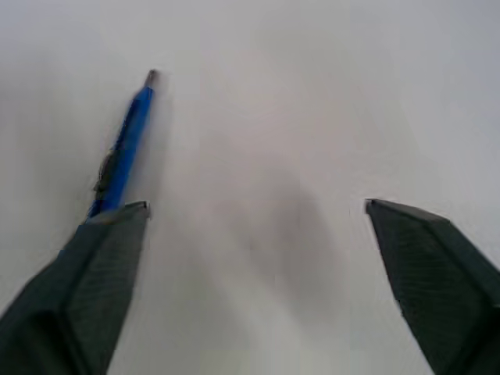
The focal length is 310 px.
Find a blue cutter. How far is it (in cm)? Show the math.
Position in the image: (120, 148)
Edge pixels: (115, 141), (138, 149)
Size in the image = √((138 − 115)² + (149 − 141)²) = 24 px
True size ≈ 1.1 cm
Depth = focal length × true size ÷ size in the image = 310 × 1.1 ÷ 24 = 14.2 cm
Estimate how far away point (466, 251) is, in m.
0.064
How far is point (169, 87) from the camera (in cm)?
16.7
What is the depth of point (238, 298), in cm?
11.6
